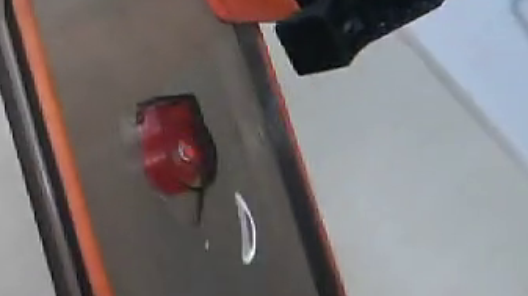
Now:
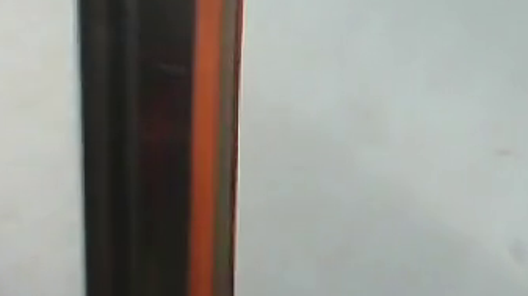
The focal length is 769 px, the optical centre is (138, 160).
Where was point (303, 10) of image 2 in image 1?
hidden
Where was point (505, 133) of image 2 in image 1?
out of view
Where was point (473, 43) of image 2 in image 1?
[453, 211]
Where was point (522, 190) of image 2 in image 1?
out of view
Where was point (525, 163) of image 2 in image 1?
out of view
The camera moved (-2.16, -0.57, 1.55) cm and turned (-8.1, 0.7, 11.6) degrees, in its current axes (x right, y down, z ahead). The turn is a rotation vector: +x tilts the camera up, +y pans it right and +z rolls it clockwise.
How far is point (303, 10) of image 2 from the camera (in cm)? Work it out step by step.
Same point in image 1: hidden, so can't triangulate
Depth ≈ 53.9 cm
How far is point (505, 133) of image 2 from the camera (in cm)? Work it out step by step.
Same point in image 1: out of view, so can't triangulate
Depth ≈ 54.8 cm
